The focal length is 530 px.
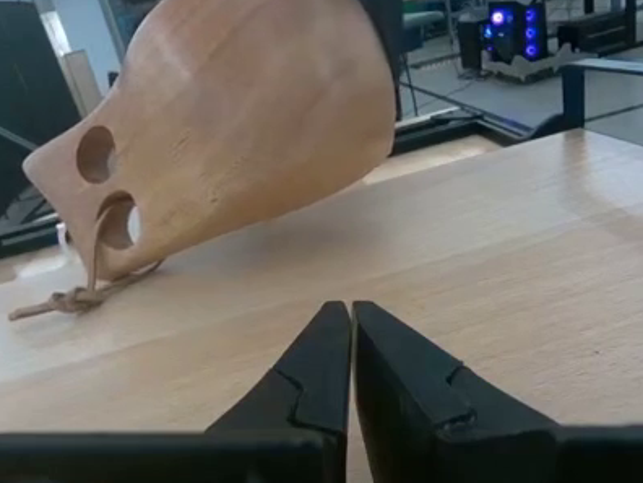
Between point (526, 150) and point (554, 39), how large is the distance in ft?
12.495

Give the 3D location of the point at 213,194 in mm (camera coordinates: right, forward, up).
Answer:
(-37, 175, 16)

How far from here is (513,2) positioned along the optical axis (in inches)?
136.98

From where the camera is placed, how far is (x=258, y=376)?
14.1 cm

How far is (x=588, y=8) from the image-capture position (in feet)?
11.532

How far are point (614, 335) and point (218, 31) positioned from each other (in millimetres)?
141

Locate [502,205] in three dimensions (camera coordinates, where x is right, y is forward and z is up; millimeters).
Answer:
(67, 197, 13)

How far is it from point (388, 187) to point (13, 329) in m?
0.163

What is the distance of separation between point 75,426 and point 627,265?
15.7cm

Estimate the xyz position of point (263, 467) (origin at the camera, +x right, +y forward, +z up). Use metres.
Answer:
(-0.004, 0.035, -0.015)

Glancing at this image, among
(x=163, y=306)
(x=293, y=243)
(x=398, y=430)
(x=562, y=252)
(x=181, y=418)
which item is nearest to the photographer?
(x=398, y=430)

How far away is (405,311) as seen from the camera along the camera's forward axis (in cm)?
15.4

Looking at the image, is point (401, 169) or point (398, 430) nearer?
point (398, 430)

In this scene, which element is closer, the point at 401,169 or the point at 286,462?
the point at 286,462

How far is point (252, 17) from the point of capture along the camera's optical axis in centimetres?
16.4

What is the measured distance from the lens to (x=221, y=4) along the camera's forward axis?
0.163 m

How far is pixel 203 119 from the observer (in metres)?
0.171

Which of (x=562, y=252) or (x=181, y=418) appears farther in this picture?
(x=562, y=252)

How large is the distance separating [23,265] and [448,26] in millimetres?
4189

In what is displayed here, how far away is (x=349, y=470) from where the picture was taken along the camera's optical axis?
10.8 cm

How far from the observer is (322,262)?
18.7 cm

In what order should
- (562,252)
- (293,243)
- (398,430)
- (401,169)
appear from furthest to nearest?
(401,169) > (293,243) > (562,252) > (398,430)

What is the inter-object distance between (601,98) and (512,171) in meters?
0.074
